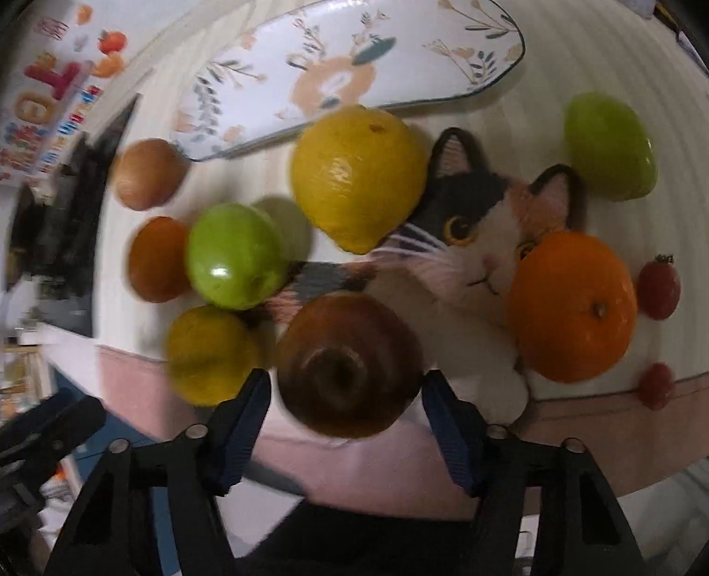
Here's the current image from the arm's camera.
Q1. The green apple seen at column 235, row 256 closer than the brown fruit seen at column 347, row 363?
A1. no

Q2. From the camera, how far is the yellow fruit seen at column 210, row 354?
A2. ~0.133 m

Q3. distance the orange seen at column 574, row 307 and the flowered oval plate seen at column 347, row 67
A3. ~0.199 m

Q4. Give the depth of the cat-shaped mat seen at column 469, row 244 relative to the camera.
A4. ~0.137 m

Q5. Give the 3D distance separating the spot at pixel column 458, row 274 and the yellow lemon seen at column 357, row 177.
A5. ~0.071 m

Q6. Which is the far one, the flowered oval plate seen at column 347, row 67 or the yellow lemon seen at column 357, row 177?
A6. the flowered oval plate

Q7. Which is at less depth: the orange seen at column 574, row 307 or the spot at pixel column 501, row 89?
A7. the orange seen at column 574, row 307

